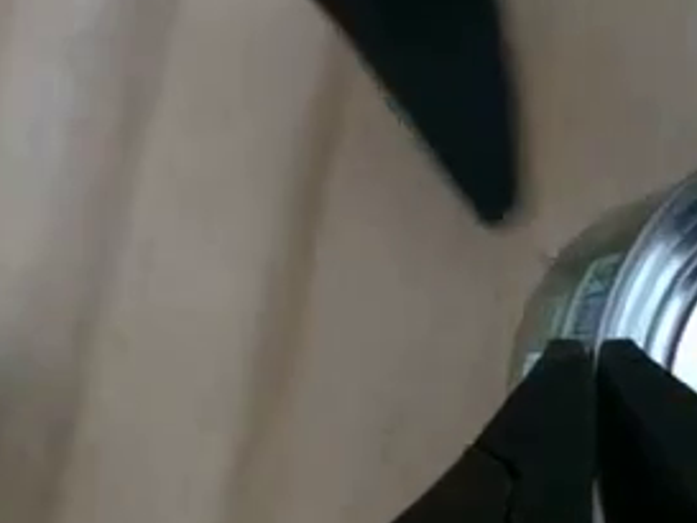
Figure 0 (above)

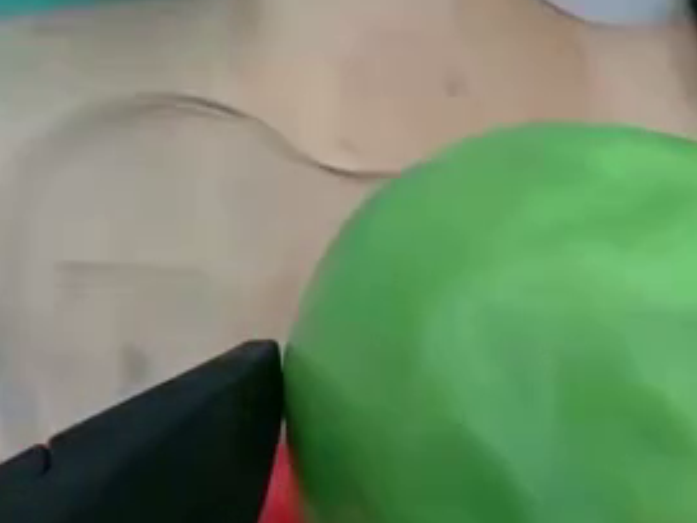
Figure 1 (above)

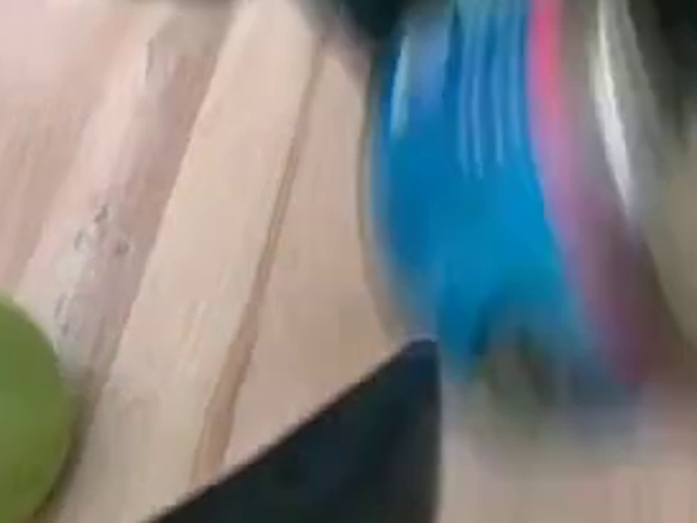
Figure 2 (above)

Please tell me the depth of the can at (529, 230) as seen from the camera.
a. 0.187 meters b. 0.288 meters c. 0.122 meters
c
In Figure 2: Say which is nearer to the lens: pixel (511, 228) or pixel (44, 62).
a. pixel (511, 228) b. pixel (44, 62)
a
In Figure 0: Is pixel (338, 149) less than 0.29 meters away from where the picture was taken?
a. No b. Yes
b
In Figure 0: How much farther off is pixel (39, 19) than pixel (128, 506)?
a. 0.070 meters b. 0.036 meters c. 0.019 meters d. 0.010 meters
b
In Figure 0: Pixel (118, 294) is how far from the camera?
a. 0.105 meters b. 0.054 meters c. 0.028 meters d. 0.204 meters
d
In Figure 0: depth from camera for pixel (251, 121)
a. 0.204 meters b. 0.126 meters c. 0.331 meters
a
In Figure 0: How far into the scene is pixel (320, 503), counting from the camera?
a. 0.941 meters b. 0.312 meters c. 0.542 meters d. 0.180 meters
d
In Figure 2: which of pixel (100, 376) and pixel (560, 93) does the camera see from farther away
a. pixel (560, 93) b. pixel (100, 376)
b
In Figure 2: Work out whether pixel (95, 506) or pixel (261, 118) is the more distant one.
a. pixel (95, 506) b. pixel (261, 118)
b
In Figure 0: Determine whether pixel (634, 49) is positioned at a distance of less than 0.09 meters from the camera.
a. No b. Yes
a
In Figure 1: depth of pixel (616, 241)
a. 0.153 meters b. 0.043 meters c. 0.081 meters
c
